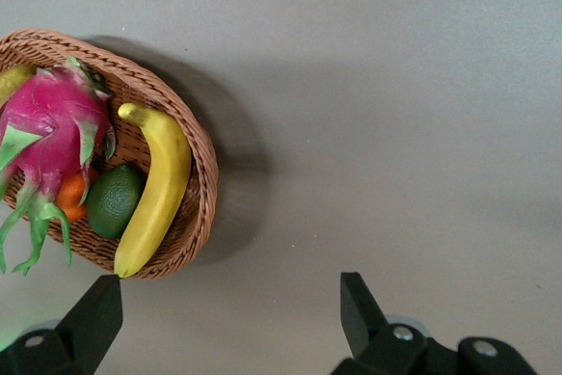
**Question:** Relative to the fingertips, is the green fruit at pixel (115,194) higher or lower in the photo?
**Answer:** Higher.

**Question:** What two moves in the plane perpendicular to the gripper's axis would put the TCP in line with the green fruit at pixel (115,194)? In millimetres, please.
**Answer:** 139 mm to the left, 21 mm down.

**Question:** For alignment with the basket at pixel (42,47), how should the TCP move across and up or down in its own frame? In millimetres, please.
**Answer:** 219 mm to the left, 137 mm up.

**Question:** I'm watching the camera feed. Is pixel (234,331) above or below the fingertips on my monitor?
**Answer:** Below.

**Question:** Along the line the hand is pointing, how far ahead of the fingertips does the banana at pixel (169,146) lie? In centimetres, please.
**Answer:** About 21.5 cm.

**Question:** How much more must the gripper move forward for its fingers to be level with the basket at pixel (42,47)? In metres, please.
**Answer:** About 0.260 m.

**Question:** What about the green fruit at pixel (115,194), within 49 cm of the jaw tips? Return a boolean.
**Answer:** True

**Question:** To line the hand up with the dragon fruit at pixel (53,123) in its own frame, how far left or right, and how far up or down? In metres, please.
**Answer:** 0.189 m to the left, 0.057 m up.

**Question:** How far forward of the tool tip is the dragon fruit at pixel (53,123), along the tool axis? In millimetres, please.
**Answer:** About 215 mm.

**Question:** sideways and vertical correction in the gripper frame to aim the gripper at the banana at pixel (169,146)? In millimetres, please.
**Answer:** 74 mm to the left, 34 mm up.

